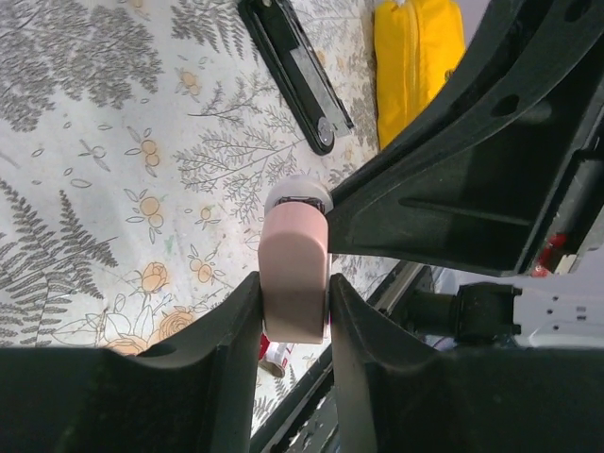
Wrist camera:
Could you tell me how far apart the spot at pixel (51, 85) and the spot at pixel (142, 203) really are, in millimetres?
About 75mm.
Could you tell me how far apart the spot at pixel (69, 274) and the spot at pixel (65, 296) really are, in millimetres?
About 12mm.
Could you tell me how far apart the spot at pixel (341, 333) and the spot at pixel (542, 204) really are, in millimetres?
About 95mm.
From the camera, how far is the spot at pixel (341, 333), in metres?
About 0.085m.
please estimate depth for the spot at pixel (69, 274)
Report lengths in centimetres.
About 18.9cm.
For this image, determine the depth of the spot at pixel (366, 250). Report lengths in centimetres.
About 14.5cm.
